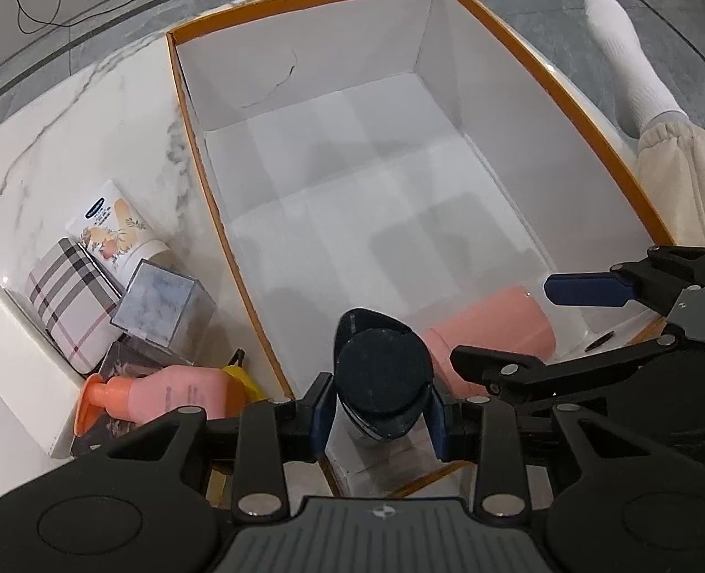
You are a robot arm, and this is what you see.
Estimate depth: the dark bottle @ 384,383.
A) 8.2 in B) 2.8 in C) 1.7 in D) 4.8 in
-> D) 4.8 in
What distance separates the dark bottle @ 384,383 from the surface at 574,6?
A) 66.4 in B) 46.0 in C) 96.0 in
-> A) 66.4 in
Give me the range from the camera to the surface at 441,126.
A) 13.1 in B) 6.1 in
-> A) 13.1 in
